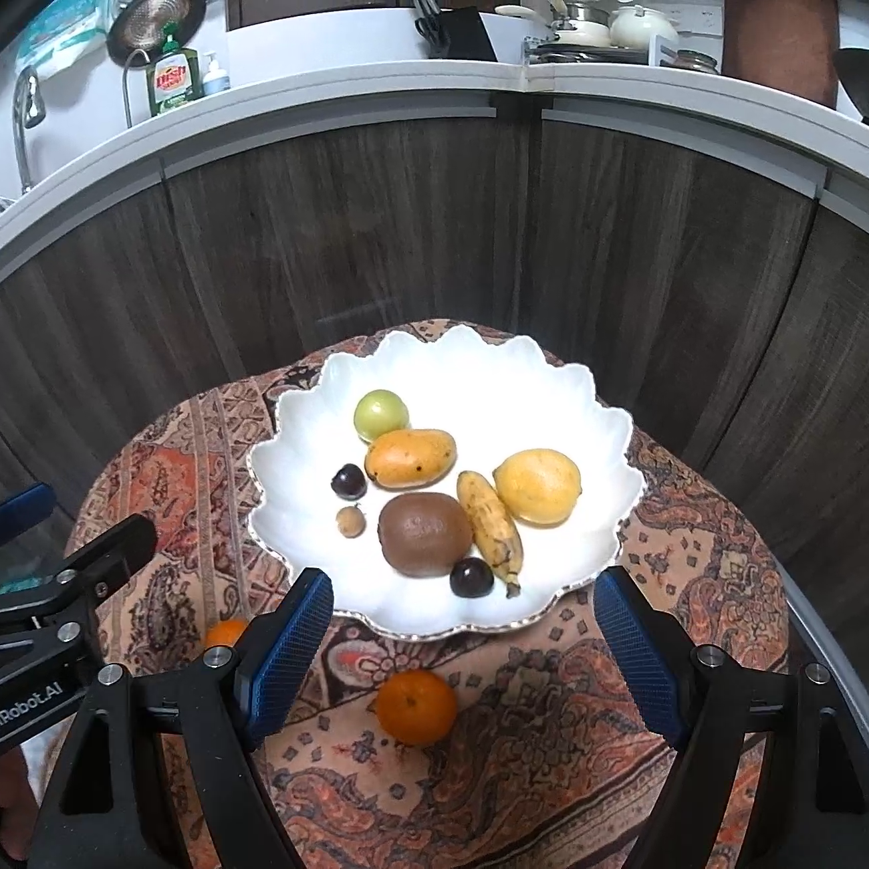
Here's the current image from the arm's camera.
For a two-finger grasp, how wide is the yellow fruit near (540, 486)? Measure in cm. 5.8
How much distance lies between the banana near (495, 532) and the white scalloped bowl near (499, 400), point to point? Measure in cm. 14.2
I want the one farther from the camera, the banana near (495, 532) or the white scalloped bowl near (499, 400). white scalloped bowl
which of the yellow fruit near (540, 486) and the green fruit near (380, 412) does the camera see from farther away green fruit
